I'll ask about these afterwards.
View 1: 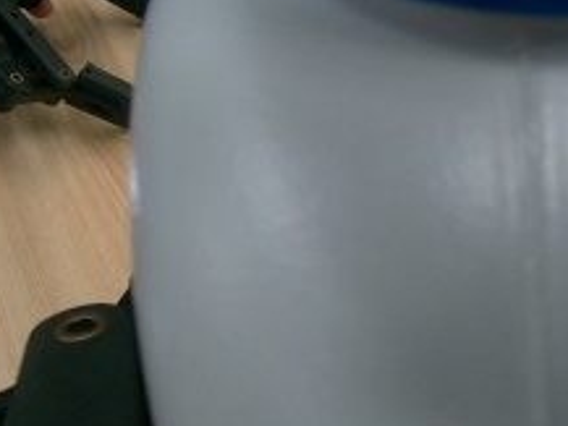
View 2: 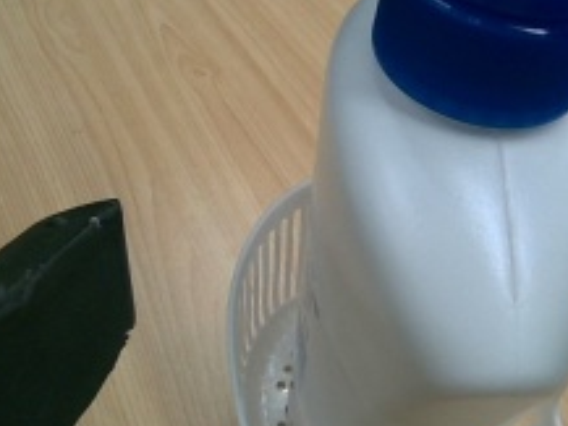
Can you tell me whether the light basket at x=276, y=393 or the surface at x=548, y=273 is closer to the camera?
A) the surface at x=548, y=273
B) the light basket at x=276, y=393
A)
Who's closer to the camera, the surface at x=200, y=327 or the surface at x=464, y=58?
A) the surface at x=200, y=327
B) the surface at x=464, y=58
B)
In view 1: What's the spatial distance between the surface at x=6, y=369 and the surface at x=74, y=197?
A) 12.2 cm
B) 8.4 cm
B)
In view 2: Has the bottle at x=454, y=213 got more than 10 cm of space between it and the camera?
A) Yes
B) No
B)
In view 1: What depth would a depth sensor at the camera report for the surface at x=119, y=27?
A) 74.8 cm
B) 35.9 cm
B)
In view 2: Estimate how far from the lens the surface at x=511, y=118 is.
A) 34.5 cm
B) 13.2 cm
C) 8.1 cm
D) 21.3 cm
C)
